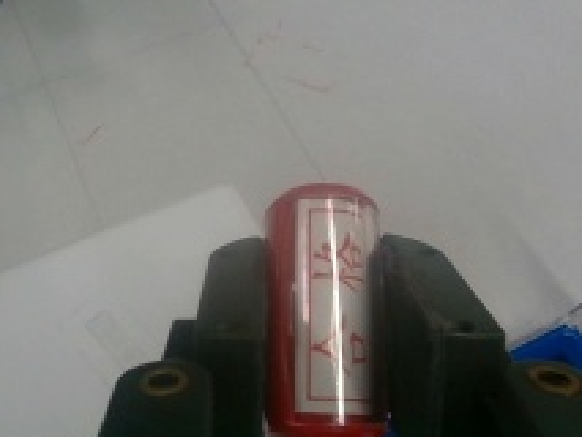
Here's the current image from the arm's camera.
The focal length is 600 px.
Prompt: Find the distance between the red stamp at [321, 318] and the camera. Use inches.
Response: Approximately 3.5 in.

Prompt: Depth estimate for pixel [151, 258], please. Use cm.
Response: Approximately 22.9 cm.

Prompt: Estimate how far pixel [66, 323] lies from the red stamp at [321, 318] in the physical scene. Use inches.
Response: Approximately 6.1 in.

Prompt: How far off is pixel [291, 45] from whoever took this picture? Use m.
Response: Approximately 0.292 m.

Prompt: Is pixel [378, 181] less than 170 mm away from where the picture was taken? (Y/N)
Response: N.

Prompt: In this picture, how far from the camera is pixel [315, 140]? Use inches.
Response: Approximately 10.3 in.

